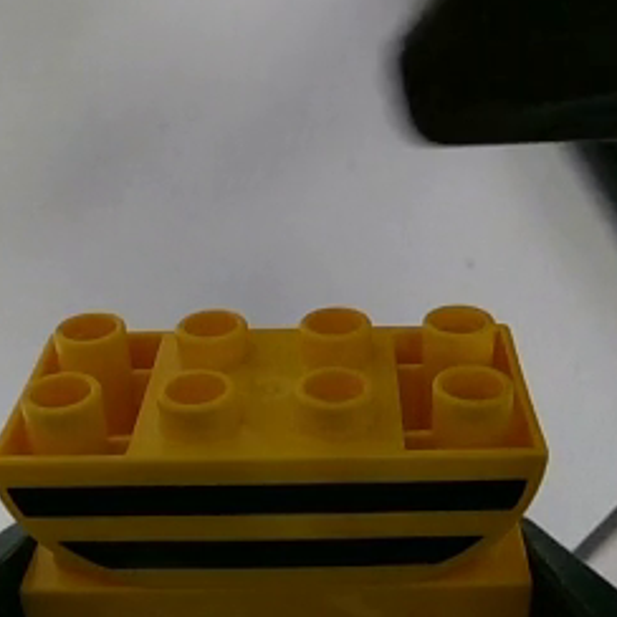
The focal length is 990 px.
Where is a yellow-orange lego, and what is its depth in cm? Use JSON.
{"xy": [279, 512], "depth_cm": 11.1}
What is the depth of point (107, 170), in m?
0.321
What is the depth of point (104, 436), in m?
0.113
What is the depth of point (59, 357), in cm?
12.2
